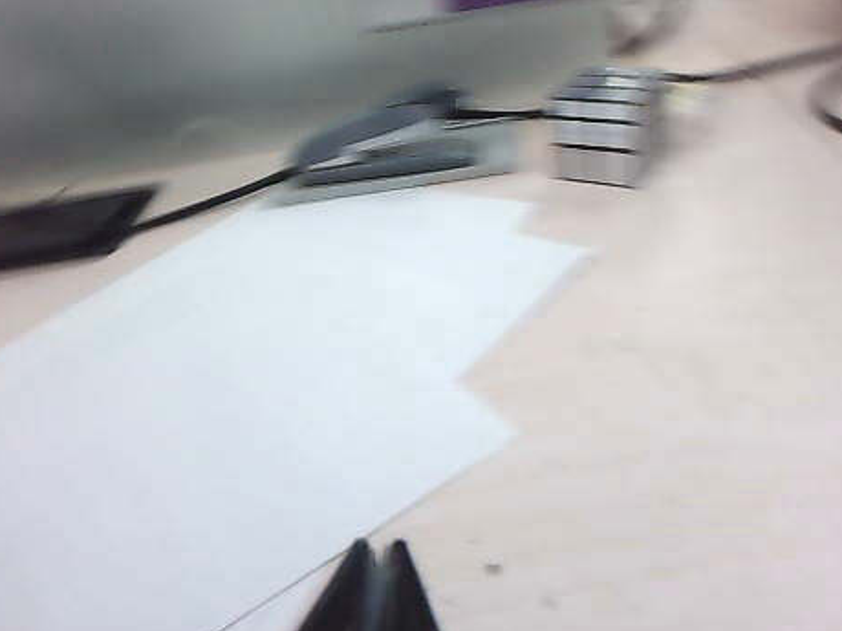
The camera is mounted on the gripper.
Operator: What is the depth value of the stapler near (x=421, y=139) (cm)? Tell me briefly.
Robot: The distance between the lens and the stapler near (x=421, y=139) is 58.5 centimeters.
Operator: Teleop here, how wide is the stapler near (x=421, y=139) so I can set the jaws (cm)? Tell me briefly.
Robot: To fit around the stapler near (x=421, y=139), the fingers should spread 5.7 centimeters.
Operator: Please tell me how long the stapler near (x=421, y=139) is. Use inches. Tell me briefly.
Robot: The maximum extent of the stapler near (x=421, y=139) is roughly 6.4 inches.
